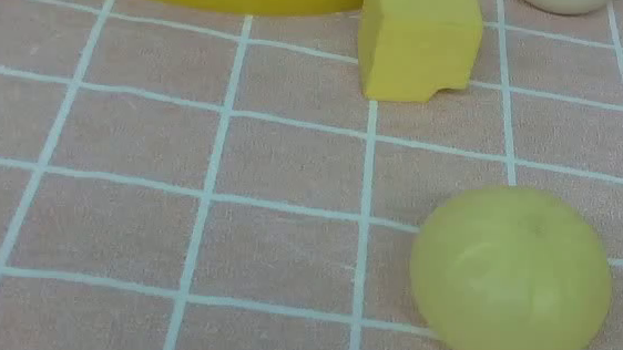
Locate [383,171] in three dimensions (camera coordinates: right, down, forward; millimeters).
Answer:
(24, -1, 339)

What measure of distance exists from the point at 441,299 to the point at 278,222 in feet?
0.219

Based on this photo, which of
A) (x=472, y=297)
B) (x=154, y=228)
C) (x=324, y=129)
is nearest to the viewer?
(x=472, y=297)

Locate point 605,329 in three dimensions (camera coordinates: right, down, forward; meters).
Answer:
(0.091, 0.048, 0.304)

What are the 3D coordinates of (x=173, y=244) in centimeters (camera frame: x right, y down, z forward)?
(-4.1, 2.1, 29.9)

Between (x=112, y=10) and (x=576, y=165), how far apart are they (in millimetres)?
179

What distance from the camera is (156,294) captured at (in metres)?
0.285

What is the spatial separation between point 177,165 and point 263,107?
4.4cm

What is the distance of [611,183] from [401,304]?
0.345 feet

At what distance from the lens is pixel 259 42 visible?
0.380m

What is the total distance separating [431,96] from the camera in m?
0.373

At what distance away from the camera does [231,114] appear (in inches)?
13.67

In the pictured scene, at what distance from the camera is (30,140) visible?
321 mm

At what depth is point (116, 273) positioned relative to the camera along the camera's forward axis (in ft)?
0.944

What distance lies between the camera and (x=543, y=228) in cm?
26.9

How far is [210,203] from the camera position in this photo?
314mm

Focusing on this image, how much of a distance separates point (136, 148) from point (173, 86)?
3.5 centimetres

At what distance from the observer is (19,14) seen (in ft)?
1.203

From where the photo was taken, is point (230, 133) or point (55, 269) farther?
point (230, 133)

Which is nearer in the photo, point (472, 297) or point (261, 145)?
point (472, 297)

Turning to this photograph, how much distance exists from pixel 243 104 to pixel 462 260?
11.7 cm

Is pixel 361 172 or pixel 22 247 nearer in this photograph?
pixel 22 247

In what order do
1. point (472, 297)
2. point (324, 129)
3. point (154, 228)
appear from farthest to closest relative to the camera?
1. point (324, 129)
2. point (154, 228)
3. point (472, 297)
